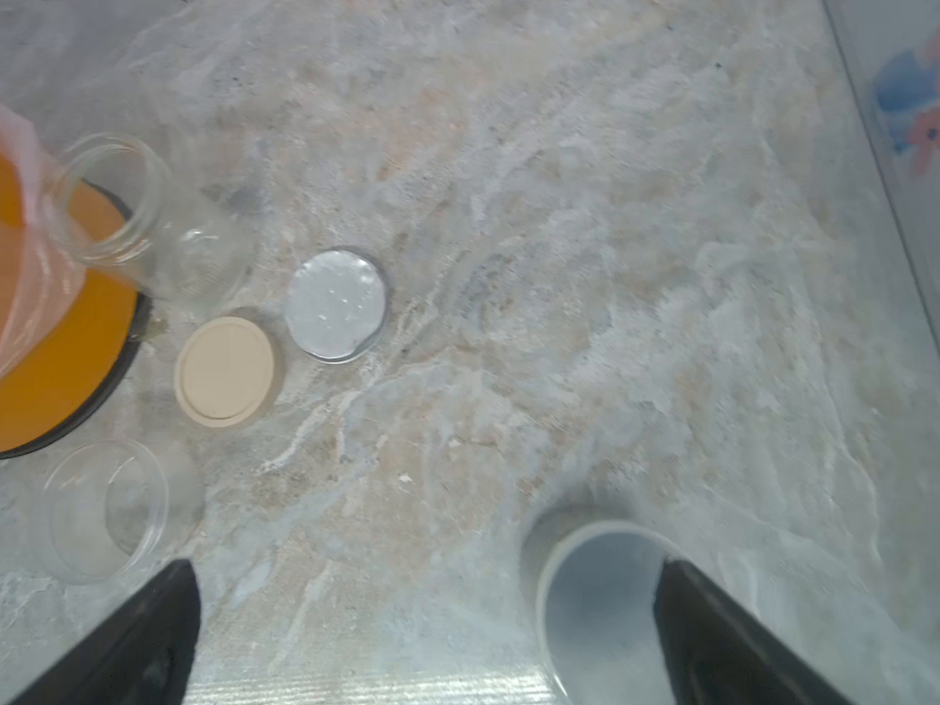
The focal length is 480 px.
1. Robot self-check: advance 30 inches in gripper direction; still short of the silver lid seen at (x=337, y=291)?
nope
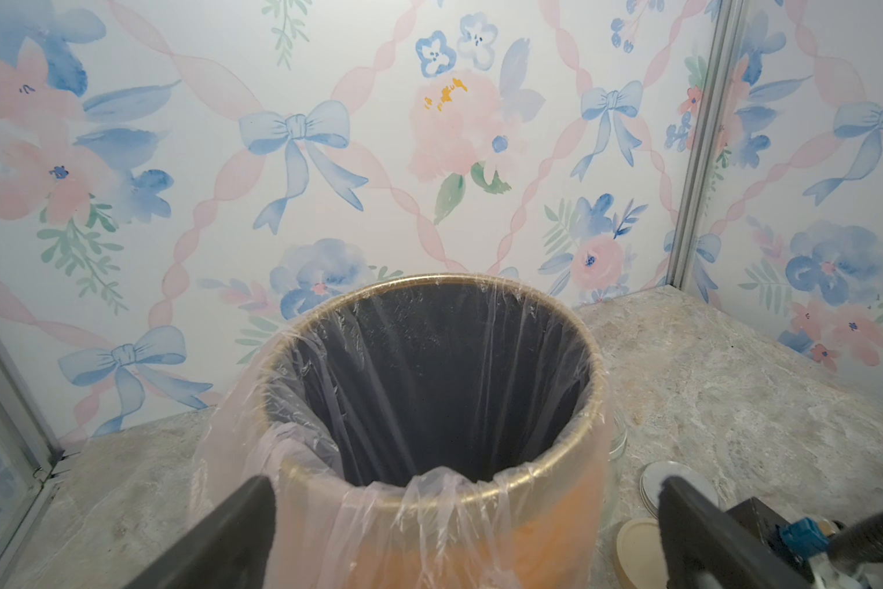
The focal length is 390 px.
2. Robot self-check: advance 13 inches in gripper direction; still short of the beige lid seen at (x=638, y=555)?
nope
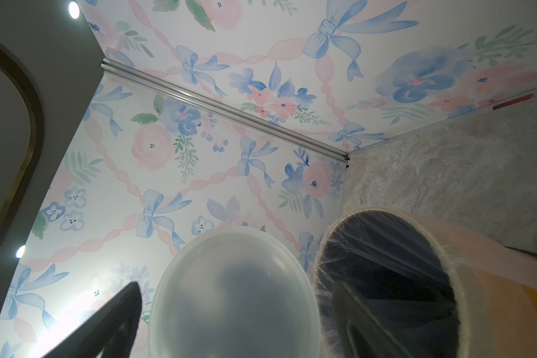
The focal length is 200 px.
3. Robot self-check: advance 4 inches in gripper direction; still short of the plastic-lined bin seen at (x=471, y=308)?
nope
